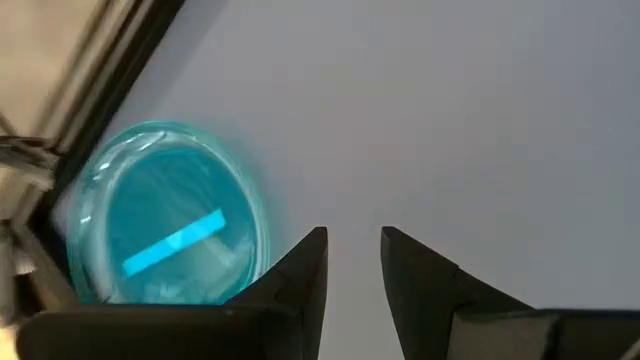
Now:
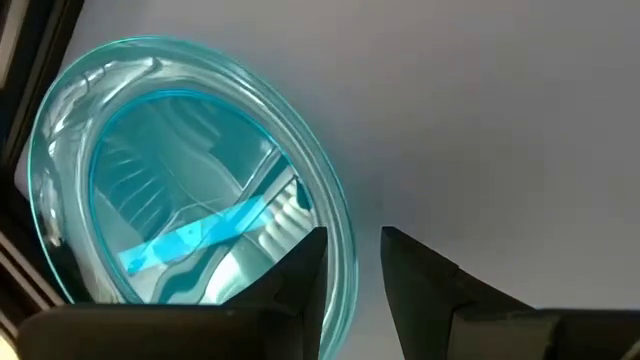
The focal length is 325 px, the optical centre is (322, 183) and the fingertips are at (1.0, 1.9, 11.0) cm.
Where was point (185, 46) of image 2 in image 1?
[183, 126]
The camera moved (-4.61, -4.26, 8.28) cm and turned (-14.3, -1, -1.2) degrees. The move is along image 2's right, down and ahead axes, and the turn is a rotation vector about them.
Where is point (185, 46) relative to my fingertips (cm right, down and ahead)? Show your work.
Same point in image 1: (183, 126)
Lens distortion: small
Without the rotation = (183, 126) rotated by (14.3, 1, 1.2) degrees = (181, 34)
Disparity in y = 34 - 46 = -12 px
Pixels from centre = 34 - 183 = -149 px
Depth = (focal length × move down - pixels from centre × move ahead) / disparity = (325 × (-4.26) - (-149) × 8.28) / (-12) = (-1384.5 - (-1233.72)) / (-12) = -150.78 / (-12) = 12.6 cm
Right of the camera = (x - centre x) × depth / focal length = (185 - 322) × 12.6 / 325 = -5.3 cm
Down from the camera = (y - centre y) × depth / focal length = (46 - 183) × 12.6 / 325 = -5.3 cm
From the fingertips = (right, down, depth) - fingertips = (-5.3, -5.3, 12.6) - (1.0, 1.9, 11.0) = (-6.3, -7.2, 1.6) cm
Between the fingers? no
